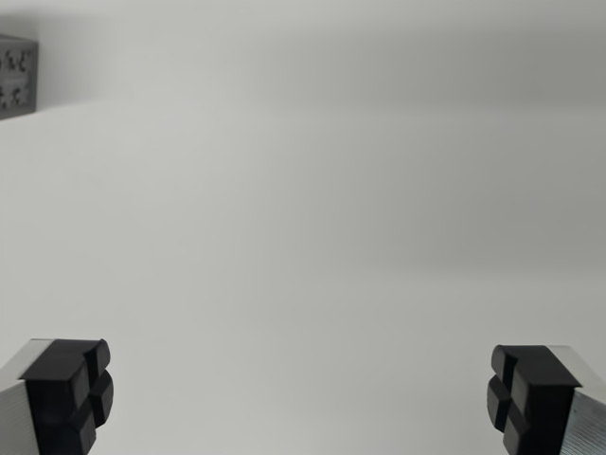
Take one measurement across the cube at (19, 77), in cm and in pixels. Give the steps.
Real size: about 5.3 cm
Edges: (19, 38), (19, 115)
Size in the image = 115 - 38 = 77 px
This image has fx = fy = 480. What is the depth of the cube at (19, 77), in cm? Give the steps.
Distance = focal length * real size / size in the image = 480 * 5.3 / 77 = 33.0 cm
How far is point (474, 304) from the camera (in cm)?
41.0
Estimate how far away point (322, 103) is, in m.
0.362
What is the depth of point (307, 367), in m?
0.436
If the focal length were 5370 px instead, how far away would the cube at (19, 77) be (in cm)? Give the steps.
Distance = focal length * real size / size in the image = 5370 * 5.3 / 77 = 369.6 cm
